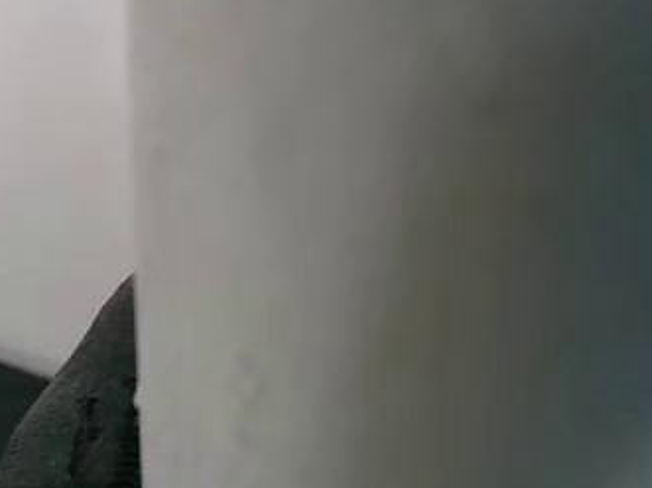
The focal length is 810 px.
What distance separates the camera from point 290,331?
0.095m

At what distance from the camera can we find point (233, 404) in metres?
0.088

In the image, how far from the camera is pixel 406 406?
75mm

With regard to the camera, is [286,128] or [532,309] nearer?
[532,309]

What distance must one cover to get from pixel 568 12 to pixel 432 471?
68mm

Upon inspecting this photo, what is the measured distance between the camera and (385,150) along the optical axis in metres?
0.112

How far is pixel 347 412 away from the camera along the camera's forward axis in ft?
0.246

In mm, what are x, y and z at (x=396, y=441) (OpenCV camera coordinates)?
(6, 17, 70)

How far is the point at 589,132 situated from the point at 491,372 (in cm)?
4.4

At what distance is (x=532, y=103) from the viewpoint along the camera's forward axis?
0.106 m

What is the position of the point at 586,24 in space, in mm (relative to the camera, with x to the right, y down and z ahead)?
(35, -29, 108)

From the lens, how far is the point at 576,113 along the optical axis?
4.17 inches

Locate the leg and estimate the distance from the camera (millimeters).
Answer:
(459, 207), 101 millimeters

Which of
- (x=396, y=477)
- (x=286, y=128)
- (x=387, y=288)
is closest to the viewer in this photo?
(x=396, y=477)

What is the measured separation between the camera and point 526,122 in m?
0.106

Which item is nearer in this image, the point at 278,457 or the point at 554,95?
the point at 278,457

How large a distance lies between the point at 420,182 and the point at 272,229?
0.074 ft

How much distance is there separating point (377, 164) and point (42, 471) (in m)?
0.061
